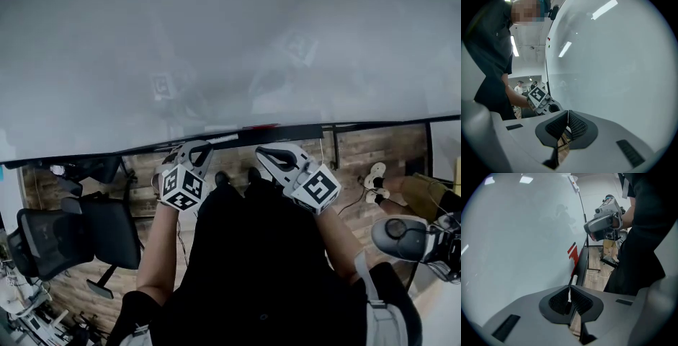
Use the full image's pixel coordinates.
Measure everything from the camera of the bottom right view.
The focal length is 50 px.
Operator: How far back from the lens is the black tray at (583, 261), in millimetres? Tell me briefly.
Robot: The black tray at (583, 261) appears at a camera distance of 244 mm.
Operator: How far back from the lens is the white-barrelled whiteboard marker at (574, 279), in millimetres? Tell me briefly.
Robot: The white-barrelled whiteboard marker at (574, 279) appears at a camera distance of 168 mm.
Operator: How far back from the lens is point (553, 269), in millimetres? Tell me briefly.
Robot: Point (553, 269) appears at a camera distance of 109 mm.
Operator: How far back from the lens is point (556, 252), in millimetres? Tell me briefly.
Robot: Point (556, 252) appears at a camera distance of 118 mm.
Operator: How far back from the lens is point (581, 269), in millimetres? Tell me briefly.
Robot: Point (581, 269) appears at a camera distance of 212 mm.
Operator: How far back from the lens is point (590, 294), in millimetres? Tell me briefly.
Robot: Point (590, 294) appears at a camera distance of 63 mm.
